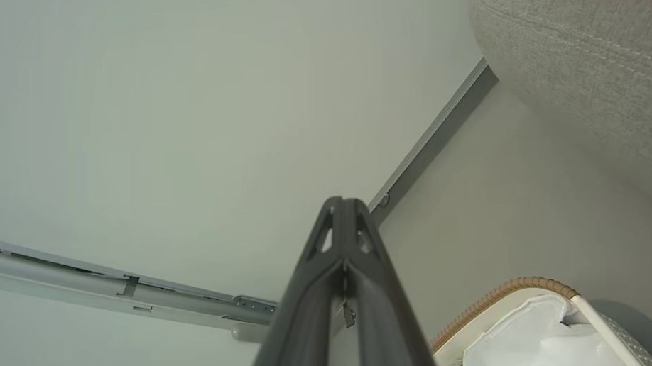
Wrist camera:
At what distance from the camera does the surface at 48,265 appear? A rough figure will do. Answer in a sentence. The distance between the lens and the surface at 48,265 is 72 centimeters.
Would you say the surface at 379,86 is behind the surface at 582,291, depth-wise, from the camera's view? yes
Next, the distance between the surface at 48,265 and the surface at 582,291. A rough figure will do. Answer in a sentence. In the real scene, the surface at 48,265 and the surface at 582,291 are separated by 95 centimeters, point to point.
